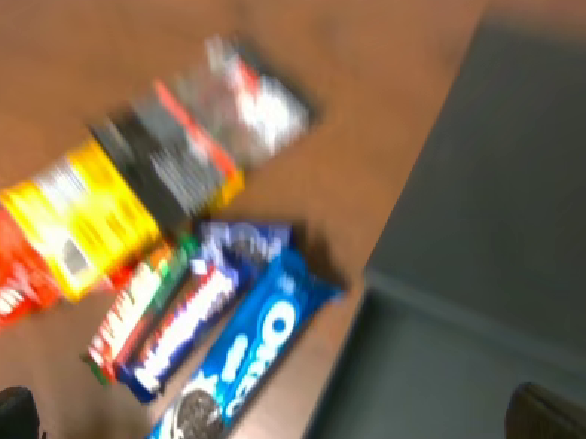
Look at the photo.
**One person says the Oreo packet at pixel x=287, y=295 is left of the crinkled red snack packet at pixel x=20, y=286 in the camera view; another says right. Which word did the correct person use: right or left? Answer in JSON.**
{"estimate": "right"}

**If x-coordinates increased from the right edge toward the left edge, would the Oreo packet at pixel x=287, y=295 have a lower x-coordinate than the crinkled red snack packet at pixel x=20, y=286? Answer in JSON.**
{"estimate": "yes"}

